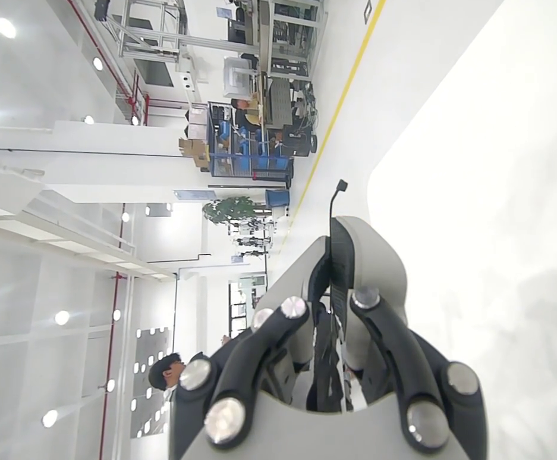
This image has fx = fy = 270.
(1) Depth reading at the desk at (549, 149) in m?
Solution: 0.19 metres, roughly.
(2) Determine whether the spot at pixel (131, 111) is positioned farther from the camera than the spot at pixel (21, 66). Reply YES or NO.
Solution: YES
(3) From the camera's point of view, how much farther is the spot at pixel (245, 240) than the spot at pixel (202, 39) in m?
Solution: Estimated 3.56 metres.
